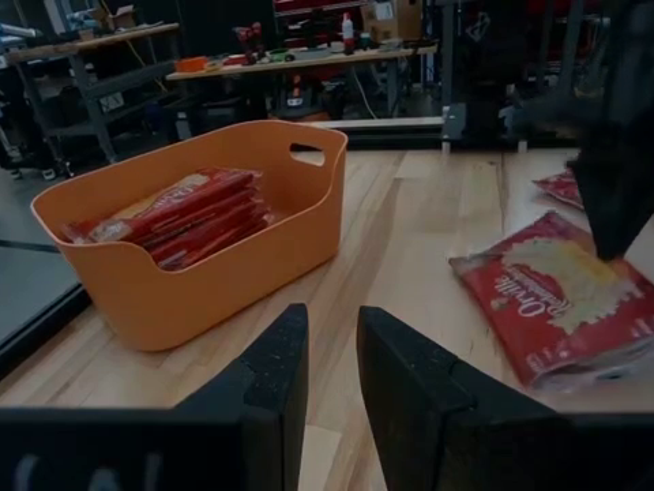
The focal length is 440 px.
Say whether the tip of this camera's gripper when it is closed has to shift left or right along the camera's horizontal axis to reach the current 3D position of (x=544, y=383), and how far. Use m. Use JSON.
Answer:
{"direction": "right", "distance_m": 0.141}

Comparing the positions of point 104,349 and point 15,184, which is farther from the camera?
point 15,184

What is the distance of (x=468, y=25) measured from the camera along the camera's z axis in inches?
24.49

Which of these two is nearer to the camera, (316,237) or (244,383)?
(244,383)

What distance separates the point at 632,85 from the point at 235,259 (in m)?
0.316

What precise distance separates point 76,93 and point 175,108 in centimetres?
91.0

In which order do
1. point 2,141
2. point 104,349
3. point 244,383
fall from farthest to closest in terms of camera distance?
point 2,141
point 104,349
point 244,383

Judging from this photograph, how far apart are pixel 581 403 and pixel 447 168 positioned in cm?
41.0

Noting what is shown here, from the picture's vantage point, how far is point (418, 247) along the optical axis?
0.465 metres

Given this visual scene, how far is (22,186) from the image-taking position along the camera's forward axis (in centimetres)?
341.1

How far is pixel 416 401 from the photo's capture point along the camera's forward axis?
0.069 metres

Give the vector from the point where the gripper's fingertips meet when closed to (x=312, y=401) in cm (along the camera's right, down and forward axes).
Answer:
(-1.3, 8.9, 19.7)

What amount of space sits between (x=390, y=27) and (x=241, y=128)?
7.667 ft

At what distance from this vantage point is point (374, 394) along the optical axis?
89mm

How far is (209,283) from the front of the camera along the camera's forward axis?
0.355m

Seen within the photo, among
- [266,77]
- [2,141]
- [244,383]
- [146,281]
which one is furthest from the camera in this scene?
[2,141]

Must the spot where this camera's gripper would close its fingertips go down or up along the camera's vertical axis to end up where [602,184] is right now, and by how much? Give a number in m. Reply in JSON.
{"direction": "up", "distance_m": 0.064}

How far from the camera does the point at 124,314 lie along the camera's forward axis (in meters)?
0.335

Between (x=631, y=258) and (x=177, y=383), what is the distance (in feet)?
1.337

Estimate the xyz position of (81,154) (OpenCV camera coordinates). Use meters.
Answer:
(-1.964, -0.723, 3.378)

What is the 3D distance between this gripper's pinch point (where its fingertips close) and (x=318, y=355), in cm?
24.4

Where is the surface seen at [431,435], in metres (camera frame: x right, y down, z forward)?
(0.015, 0.028, 0.064)

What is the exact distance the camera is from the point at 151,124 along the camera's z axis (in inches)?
137.06

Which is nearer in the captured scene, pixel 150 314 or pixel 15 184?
pixel 150 314

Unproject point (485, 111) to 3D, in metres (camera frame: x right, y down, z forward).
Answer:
(0.232, -0.198, 0.668)

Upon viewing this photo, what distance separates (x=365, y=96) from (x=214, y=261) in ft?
9.227

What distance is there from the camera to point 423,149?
72.0 centimetres
